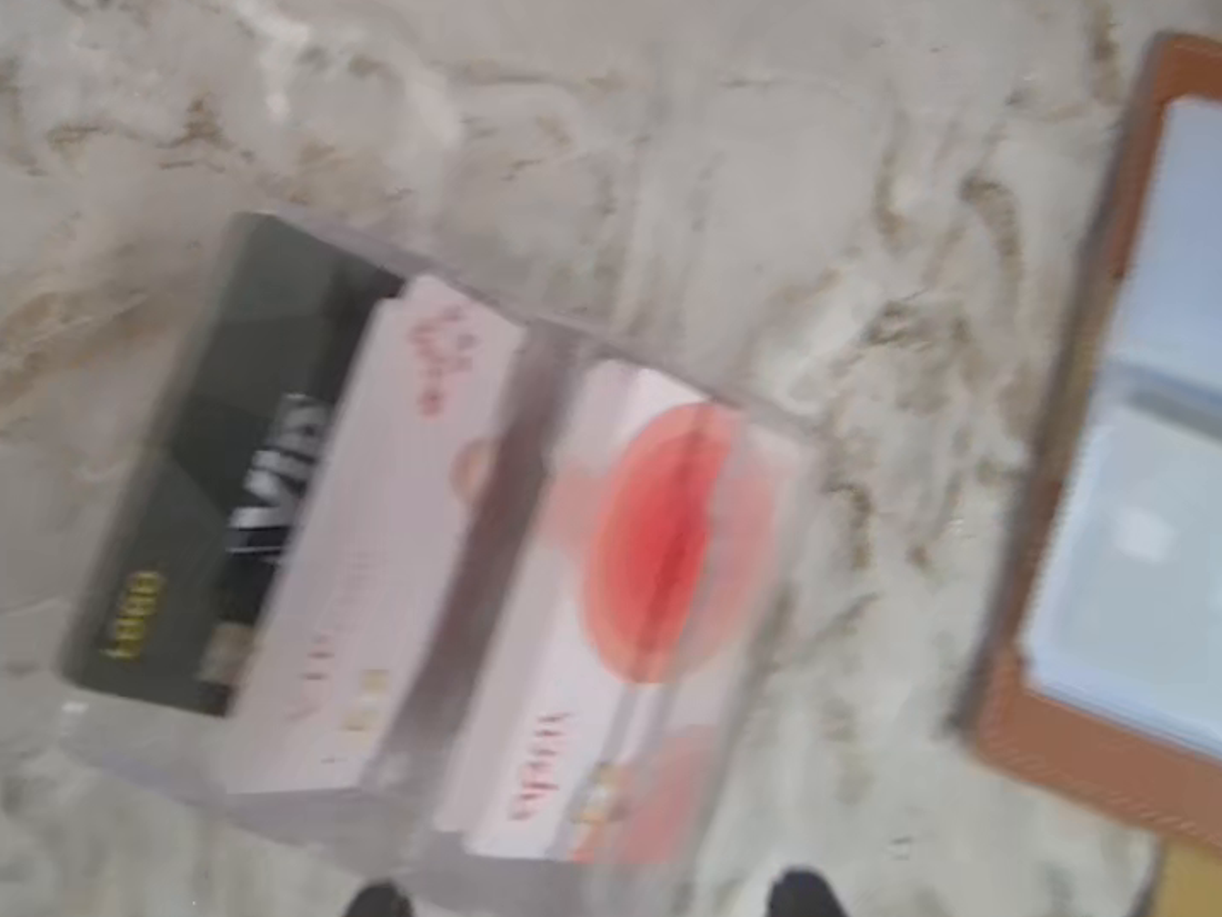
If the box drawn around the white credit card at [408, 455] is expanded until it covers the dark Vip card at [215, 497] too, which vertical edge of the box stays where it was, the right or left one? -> right
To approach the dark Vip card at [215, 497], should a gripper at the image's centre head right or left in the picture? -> left
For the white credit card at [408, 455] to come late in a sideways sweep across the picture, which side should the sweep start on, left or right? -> right
